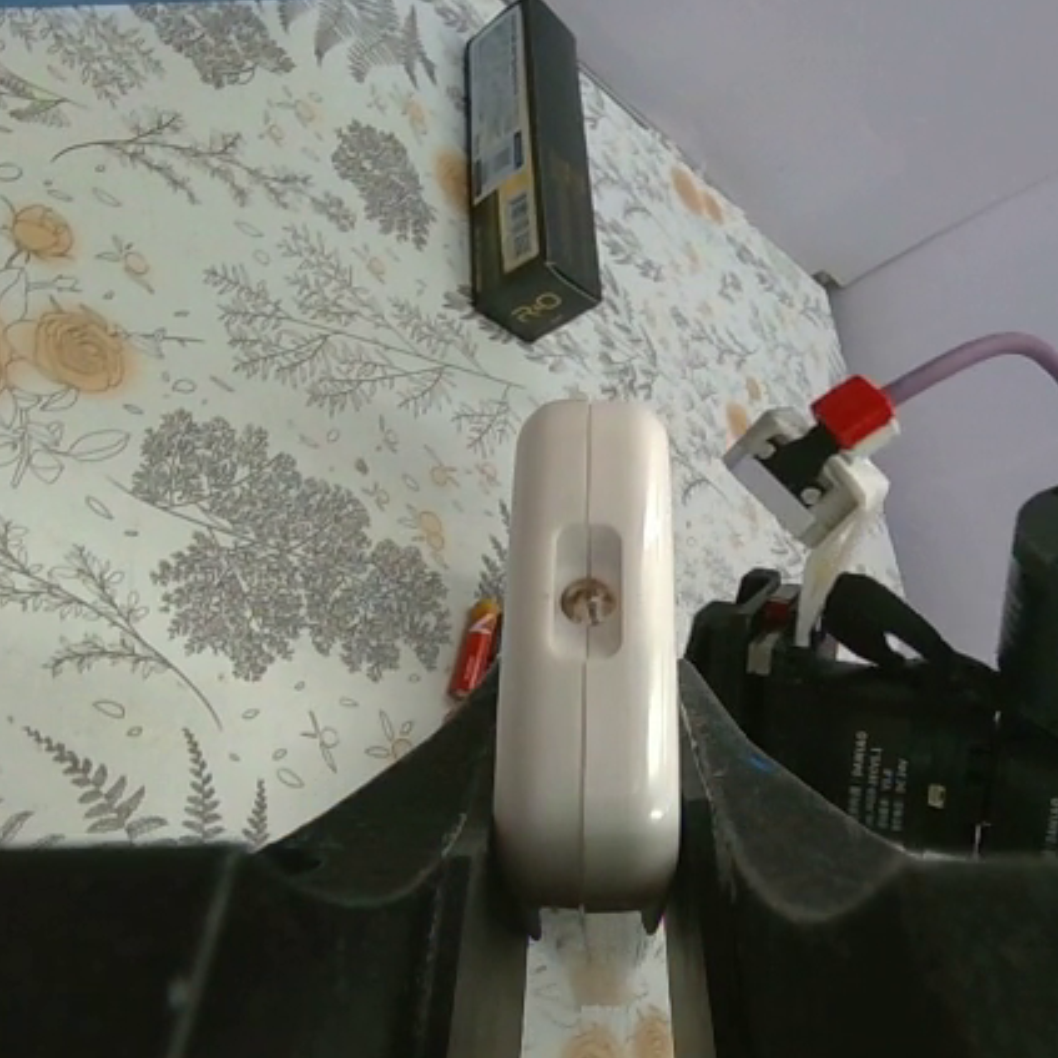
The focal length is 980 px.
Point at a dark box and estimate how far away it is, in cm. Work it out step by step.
Position in the image: (535, 248)
Edge pixels: (473, 172), (585, 161)
Size in the image = sqrt((585 - 473)^2 + (172 - 161)^2) = 113 px
Physical size: about 5.6 cm
Depth = focal length * physical size / size in the image = 980 * 5.6 / 113 = 48.6 cm
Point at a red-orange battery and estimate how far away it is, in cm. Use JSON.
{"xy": [480, 642], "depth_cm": 38.1}
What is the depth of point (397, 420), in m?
0.398
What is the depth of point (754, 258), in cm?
81.2
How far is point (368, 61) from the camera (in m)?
0.463
